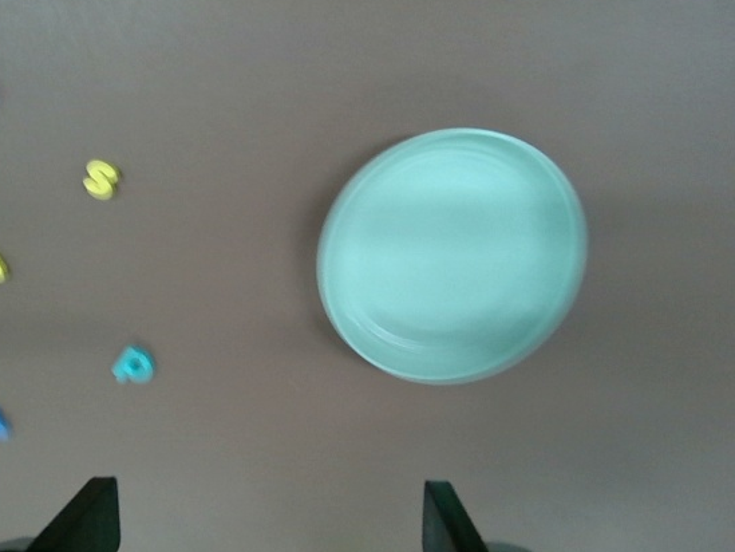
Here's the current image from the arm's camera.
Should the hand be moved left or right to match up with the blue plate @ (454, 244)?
right

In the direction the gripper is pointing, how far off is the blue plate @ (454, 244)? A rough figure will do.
~25 cm

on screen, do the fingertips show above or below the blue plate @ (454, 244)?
below

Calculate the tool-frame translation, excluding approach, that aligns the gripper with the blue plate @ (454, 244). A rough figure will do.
right 13 cm, up 8 cm

